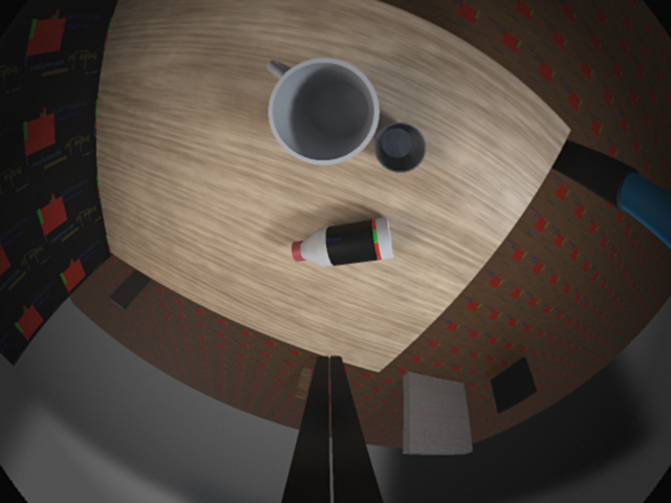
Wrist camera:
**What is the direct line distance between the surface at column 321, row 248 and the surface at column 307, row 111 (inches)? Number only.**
7.0

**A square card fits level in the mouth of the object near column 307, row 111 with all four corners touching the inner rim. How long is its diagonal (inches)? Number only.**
3.4

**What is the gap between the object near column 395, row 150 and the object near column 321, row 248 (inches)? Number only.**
2.7

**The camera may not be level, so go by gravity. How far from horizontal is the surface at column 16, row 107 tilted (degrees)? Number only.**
90

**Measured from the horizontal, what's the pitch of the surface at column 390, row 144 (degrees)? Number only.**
0

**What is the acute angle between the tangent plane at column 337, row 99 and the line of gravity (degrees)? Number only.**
90

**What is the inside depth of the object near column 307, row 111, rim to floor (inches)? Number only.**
4.0

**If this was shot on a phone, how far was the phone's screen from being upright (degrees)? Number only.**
56

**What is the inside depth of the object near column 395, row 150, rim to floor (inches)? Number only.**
1.5

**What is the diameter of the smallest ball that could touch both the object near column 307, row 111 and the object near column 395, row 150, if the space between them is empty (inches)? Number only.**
0.4

